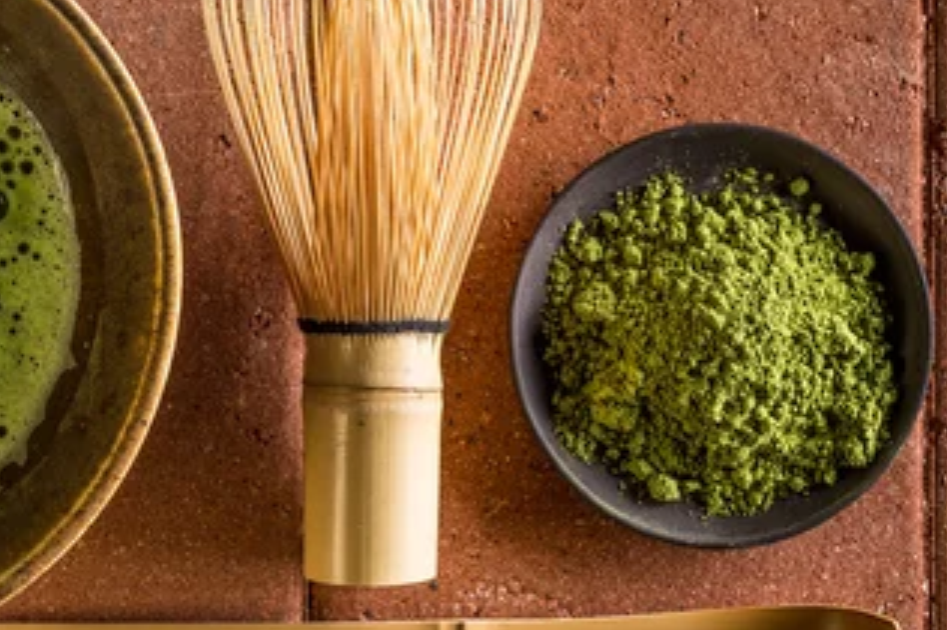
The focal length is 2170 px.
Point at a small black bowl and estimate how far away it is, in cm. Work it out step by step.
Position in the image: (705, 175)
Edge pixels: (651, 535), (789, 136)
Size in pixels = sqrt((789 - 651)**2 + (535 - 136)**2) = 422 px
True size ~ 7.3 cm
Depth = focal length * true size / size in pixels = 2170 * 7.3 / 422 = 37.5 cm
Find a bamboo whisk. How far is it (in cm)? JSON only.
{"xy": [373, 205], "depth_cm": 36.2}
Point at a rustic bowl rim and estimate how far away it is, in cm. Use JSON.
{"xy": [133, 415], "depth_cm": 32.3}
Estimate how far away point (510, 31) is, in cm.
38.1
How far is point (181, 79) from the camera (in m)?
0.386
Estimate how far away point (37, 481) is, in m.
0.338
